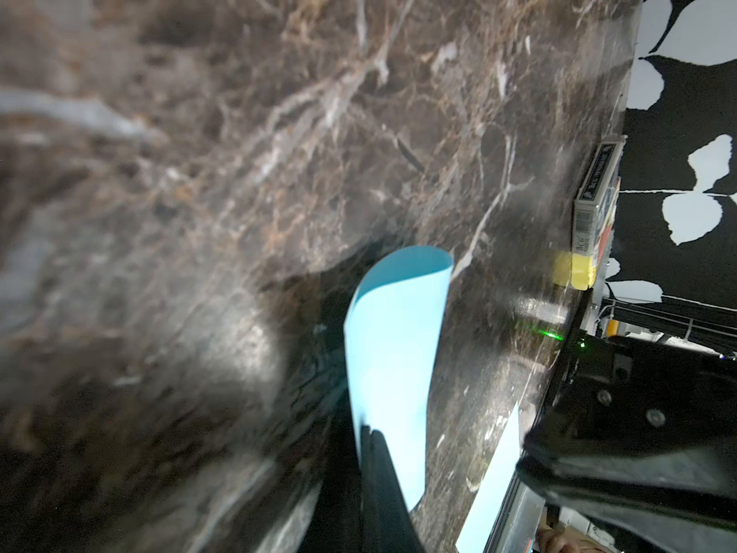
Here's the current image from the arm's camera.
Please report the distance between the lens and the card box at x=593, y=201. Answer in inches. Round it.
11
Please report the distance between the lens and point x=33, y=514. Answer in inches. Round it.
2
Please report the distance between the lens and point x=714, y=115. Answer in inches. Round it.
17
